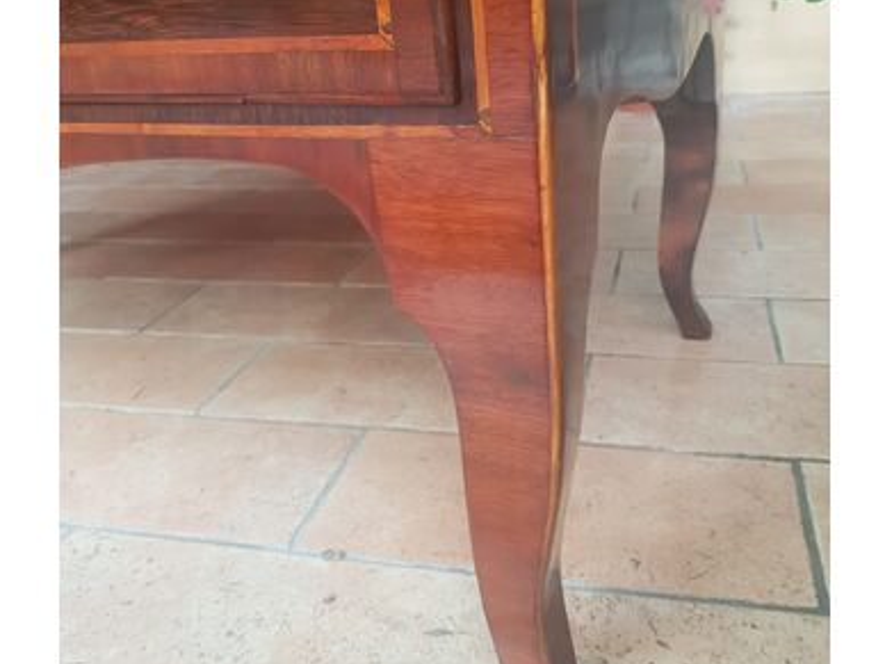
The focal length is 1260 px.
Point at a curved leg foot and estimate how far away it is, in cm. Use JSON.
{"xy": [493, 393], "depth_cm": 51.1}
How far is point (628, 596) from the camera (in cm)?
67.7
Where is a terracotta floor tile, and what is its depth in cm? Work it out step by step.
Pixel: (601, 528)
Endpoints: (331, 496), (801, 537)
Apparent size = √((801 − 331)² + (537 − 496)²) = 472 px
Real size ≈ 28.0 cm
Depth = focal length × real size / apparent size = 1260 × 28.0 / 472 = 74.7 cm
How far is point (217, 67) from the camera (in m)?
0.508
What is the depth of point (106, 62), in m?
0.530
